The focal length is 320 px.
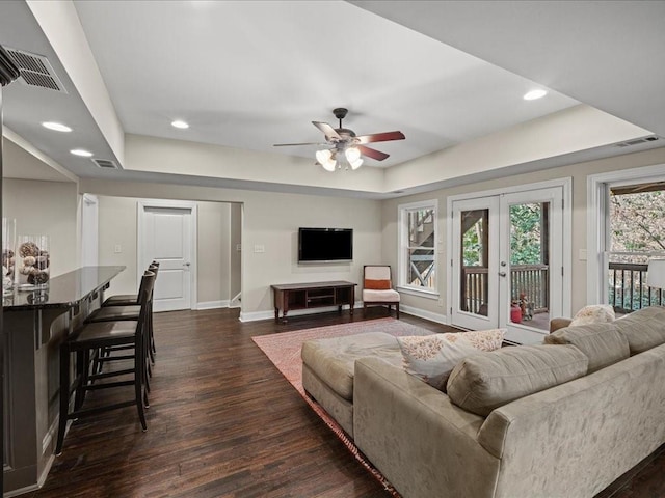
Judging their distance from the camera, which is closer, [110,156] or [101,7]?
[101,7]

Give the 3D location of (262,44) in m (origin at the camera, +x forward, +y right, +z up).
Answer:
(2.19, -0.48, 1.40)

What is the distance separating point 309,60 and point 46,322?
243 centimetres

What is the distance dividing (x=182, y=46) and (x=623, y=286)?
15.2 ft

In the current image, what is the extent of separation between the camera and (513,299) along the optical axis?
14.1ft

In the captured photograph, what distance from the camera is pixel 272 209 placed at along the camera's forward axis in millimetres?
5582

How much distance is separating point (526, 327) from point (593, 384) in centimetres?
308

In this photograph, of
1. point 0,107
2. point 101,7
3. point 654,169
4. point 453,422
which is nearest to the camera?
point 0,107

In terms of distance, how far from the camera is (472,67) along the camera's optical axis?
246cm

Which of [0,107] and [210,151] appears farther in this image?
[210,151]

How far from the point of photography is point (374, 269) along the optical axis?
244 inches

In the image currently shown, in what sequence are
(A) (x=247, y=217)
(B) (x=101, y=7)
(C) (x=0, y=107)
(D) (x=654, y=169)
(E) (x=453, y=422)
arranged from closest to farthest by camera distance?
1. (C) (x=0, y=107)
2. (E) (x=453, y=422)
3. (B) (x=101, y=7)
4. (D) (x=654, y=169)
5. (A) (x=247, y=217)

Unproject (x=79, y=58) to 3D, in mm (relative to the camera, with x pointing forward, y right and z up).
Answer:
(1926, -1520, 1145)

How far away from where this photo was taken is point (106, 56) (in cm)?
232

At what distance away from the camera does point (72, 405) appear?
8.00 ft

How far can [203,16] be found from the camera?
1944 millimetres

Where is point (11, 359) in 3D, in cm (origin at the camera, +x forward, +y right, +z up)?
(174, -174, -60)

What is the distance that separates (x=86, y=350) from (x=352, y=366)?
1.88 metres

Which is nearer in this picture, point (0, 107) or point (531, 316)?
point (0, 107)

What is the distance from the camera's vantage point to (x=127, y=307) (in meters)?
2.95

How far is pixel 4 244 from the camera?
6.79 feet

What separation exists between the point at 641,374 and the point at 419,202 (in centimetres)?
430

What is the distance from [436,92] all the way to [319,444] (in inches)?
117
